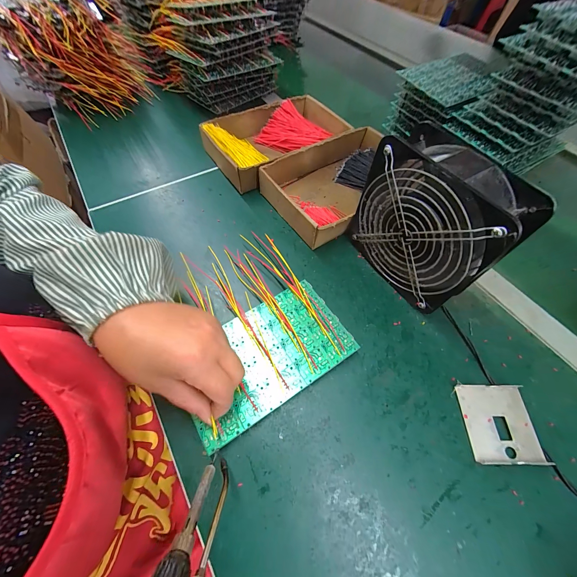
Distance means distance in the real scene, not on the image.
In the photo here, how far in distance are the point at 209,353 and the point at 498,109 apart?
476mm

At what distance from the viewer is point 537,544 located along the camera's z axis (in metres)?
0.212

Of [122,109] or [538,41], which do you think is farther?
[122,109]

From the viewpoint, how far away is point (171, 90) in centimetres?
58.6

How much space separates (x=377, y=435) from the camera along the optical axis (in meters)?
0.248

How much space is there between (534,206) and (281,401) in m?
0.279

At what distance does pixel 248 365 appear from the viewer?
264mm

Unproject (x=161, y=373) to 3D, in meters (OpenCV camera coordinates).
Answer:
(-0.090, 0.061, 0.182)

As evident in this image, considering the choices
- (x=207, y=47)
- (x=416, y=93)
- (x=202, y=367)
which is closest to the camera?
(x=202, y=367)

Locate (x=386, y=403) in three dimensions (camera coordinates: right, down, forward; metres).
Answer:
(0.101, 0.118, 0.263)

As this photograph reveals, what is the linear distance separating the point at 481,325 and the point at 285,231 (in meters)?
0.281

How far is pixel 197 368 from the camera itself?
0.589ft

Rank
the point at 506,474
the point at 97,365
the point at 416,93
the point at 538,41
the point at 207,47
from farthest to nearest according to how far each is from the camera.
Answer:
the point at 207,47, the point at 416,93, the point at 538,41, the point at 506,474, the point at 97,365

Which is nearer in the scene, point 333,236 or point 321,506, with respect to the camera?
point 321,506

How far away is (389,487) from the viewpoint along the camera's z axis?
0.228m

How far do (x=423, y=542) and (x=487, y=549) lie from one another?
5.2 centimetres

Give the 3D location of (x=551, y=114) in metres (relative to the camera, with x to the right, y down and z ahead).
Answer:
(0.325, -0.215, 0.316)

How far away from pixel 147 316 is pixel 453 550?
0.308 m

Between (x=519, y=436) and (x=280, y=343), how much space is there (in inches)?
9.78

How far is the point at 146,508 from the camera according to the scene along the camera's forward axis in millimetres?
271

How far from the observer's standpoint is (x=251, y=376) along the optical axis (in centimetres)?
25.8

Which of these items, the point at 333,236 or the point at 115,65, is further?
the point at 115,65

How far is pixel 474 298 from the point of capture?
1.082 feet
